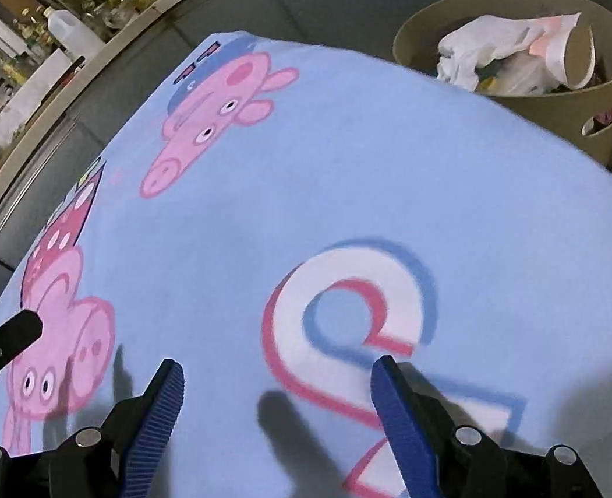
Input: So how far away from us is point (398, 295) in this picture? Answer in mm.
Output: Depth: 132 millimeters.
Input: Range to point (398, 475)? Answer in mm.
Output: Its depth is about 98 millimeters.
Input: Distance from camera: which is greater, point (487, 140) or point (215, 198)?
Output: Point (215, 198) sits farther back.
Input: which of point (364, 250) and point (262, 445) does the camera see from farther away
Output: Looks like point (364, 250).
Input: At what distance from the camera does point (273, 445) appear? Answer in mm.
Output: About 123 millimeters from the camera.
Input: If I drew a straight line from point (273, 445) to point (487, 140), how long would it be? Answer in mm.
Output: They're about 155 millimeters apart.
